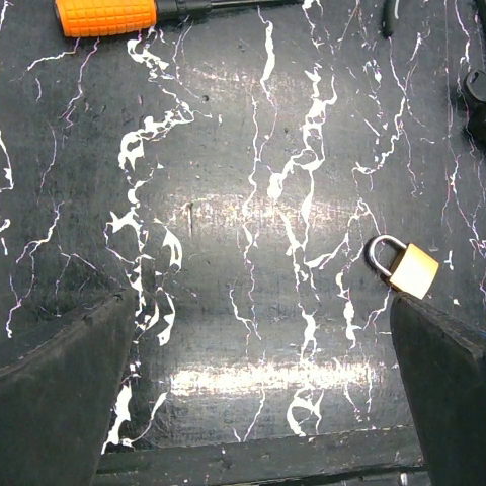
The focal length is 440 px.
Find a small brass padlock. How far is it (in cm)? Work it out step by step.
Location: (410, 275)
Opposite edges: (367, 248), (433, 280)
Apparent size = √((433 − 367)² + (280 − 248)²) = 73 px
Real size ≈ 5.7 cm
Distance from the camera = focal length × real size ÷ apparent size = 440 × 5.7 ÷ 73 = 34.4 cm
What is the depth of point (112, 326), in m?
0.129
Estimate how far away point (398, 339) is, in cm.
14.3
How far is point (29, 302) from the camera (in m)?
0.279
